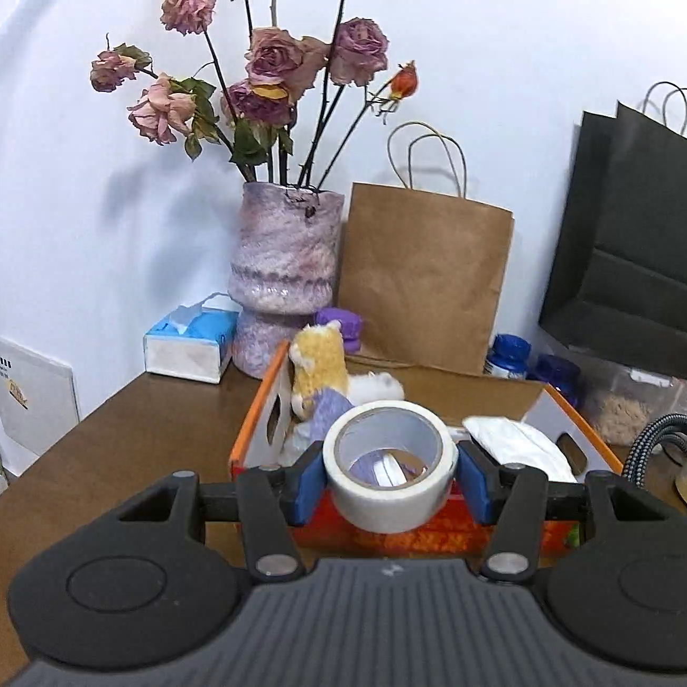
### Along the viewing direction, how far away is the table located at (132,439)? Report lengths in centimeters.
Depth: 30.9 centimeters.

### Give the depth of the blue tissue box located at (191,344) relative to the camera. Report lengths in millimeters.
I'd say 416 millimeters.

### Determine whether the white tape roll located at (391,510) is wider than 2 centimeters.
Yes.

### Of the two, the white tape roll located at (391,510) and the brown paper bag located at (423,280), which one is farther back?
The brown paper bag is more distant.

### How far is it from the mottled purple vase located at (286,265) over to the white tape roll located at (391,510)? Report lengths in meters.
0.346 meters or so.

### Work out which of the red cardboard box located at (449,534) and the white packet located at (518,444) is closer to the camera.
That would be the red cardboard box.

